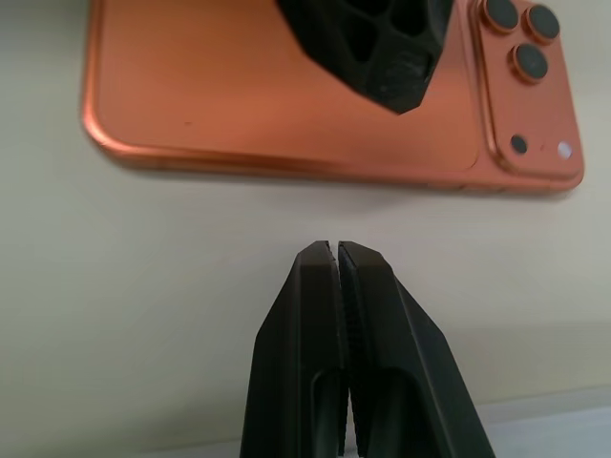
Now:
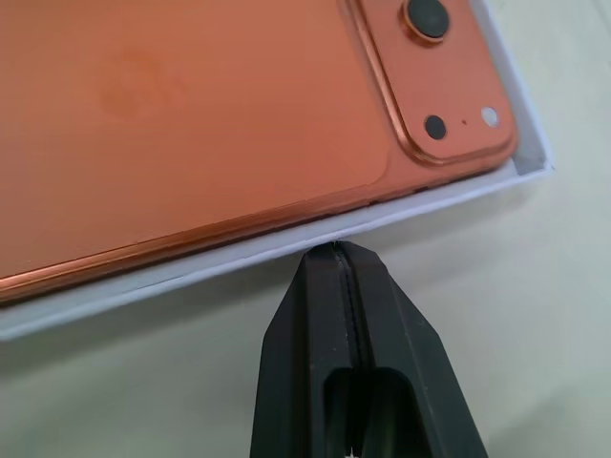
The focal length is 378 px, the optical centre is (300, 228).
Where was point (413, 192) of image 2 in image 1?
on the gripper
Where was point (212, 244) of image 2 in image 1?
moved
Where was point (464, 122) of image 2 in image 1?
moved
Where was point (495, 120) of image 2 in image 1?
moved
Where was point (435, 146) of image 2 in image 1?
moved
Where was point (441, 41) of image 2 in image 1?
moved
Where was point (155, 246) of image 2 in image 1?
moved
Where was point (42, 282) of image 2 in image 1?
moved
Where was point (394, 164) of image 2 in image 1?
moved
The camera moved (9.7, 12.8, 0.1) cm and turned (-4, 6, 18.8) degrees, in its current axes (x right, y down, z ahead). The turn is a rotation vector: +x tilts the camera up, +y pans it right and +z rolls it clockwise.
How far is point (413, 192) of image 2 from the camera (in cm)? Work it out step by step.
In image 1: it moves with the camera, so can't triangulate
Depth by eye ≈ 10.1 cm
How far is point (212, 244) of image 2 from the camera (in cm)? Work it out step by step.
In image 1: it moved, so can't triangulate
Depth by eye ≈ 8.1 cm
